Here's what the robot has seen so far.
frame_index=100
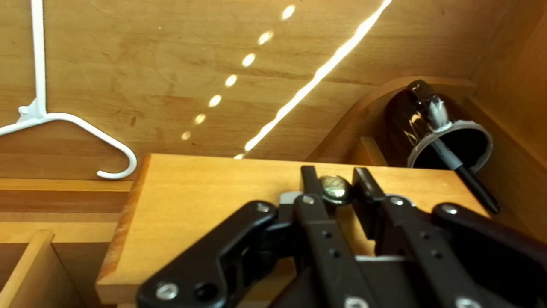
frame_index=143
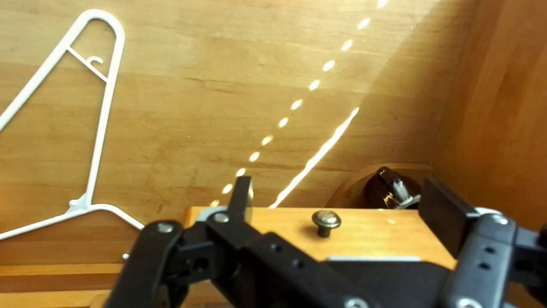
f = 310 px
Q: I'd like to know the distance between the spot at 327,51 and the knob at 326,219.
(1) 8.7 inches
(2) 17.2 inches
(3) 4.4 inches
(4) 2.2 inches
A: (1)
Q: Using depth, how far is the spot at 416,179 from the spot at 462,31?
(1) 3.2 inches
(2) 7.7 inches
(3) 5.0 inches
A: (2)
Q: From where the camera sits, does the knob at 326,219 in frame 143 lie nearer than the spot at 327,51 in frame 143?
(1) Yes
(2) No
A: (1)
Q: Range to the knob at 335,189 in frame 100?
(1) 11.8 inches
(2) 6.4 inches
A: (2)
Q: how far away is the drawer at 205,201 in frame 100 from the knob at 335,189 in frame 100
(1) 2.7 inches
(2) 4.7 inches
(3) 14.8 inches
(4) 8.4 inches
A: (1)
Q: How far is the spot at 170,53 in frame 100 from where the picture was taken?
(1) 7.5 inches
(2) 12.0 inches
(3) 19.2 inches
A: (2)
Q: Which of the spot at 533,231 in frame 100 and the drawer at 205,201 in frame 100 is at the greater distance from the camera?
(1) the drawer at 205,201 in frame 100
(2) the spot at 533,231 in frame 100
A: (2)
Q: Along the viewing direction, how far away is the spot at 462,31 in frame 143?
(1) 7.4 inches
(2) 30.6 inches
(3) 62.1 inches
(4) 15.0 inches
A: (4)
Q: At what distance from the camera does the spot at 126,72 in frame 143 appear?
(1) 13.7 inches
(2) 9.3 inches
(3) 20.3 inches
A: (1)
